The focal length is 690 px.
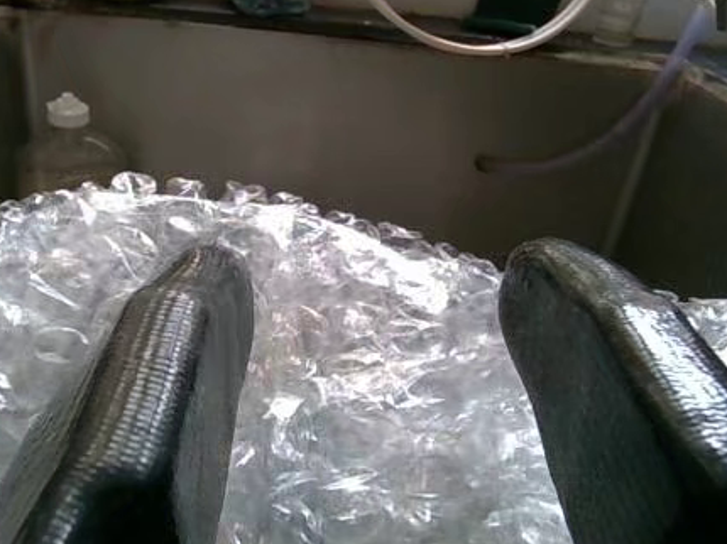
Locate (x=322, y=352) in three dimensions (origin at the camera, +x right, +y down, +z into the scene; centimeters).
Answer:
(-0.8, 1.5, 12.7)

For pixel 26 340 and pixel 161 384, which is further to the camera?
pixel 26 340

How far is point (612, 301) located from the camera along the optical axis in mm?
75

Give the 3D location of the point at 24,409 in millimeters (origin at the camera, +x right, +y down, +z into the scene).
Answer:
(-54, 22, 108)

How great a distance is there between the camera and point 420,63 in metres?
0.547

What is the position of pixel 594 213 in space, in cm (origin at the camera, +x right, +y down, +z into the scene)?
(21.1, -5.4, 63.0)

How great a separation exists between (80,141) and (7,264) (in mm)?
421

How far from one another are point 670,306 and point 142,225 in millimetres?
101

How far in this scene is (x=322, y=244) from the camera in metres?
0.140

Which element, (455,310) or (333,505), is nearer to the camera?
(333,505)

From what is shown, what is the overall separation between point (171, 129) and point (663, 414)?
551mm

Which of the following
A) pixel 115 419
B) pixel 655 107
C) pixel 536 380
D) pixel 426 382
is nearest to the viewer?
pixel 115 419

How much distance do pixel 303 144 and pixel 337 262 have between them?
0.456 m

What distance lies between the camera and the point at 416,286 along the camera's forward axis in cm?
13.8

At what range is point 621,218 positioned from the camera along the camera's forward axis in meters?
0.625

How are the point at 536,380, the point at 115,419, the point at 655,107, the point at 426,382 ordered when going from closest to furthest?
1. the point at 115,419
2. the point at 536,380
3. the point at 426,382
4. the point at 655,107

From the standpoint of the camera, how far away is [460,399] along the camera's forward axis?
4.96 inches

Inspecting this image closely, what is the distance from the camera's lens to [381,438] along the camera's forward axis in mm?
119

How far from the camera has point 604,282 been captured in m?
0.080

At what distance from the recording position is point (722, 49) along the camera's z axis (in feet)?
1.848

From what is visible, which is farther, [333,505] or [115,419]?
[333,505]

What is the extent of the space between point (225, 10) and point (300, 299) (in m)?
0.459
